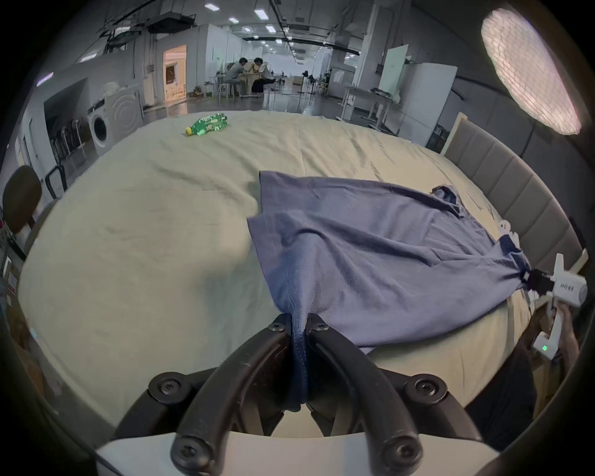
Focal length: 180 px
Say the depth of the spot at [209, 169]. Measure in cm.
33.0 centimeters
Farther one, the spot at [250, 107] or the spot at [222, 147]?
the spot at [250, 107]
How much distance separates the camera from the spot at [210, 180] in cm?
30.6 centimeters
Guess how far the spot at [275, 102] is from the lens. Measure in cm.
355.3 centimeters
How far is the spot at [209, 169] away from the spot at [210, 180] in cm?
4.7 centimeters
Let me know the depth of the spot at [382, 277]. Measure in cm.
18.7 centimeters
